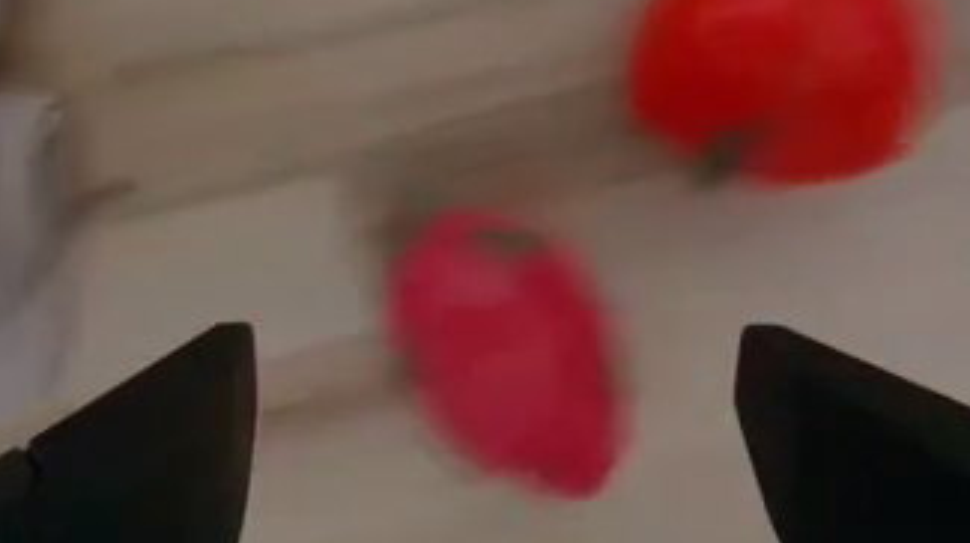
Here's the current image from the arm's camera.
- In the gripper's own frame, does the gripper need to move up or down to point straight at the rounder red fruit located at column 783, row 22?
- Up
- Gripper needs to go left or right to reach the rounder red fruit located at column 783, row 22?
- Right
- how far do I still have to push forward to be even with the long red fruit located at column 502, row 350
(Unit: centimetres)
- 7.8 centimetres
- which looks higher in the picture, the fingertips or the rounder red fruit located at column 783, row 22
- The rounder red fruit located at column 783, row 22
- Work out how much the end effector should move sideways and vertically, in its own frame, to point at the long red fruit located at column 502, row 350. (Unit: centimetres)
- 0.8 centimetres right, then 3.8 centimetres down
